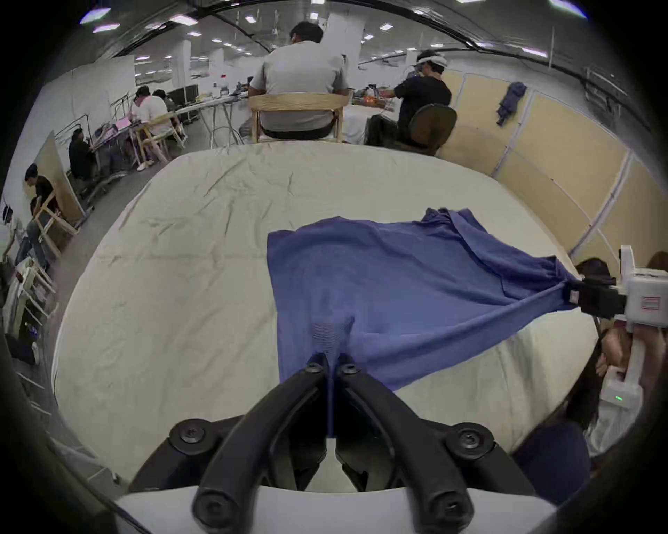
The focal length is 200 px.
Looking through the camera, the spot at pixel (370, 247) is about 13.6 inches away.
Checking the spot at pixel (372, 135) against the spot at pixel (446, 253), the one with less depth is the spot at pixel (446, 253).
The spot at pixel (245, 382) lies at roughly 8.5 inches from the camera.
The segment joining the spot at pixel (370, 247) and the spot at pixel (395, 136) has a length of 58.0 inches.
The spot at pixel (287, 226) appears at a camera distance of 15.7 inches.
The depth of the spot at pixel (380, 202) is 19.4 inches.
